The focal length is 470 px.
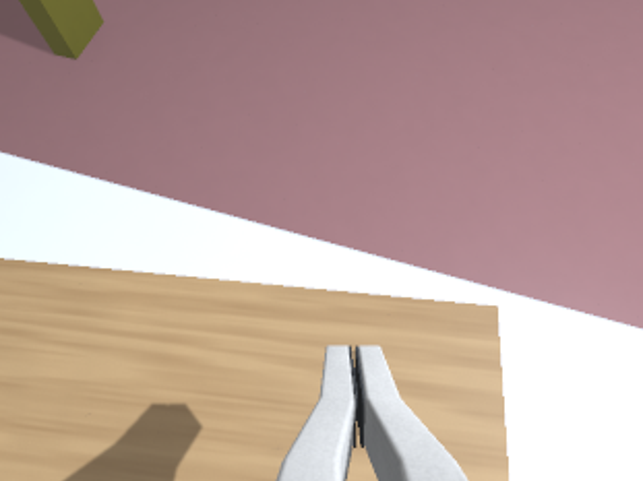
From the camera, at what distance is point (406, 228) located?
124.4 centimetres

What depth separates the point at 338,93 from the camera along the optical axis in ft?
4.73

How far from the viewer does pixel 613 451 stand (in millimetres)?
203

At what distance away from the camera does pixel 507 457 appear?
0.662 feet

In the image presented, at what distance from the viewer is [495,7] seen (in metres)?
1.59

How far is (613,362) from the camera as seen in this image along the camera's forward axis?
0.22 metres

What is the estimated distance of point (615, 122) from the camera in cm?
138.1

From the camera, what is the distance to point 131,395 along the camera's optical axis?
0.697 ft

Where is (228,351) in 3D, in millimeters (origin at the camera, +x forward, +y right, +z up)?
(221, -44, -52)

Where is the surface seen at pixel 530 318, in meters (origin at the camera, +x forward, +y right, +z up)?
(0.227, 0.097, -0.036)

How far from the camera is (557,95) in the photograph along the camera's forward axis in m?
1.43
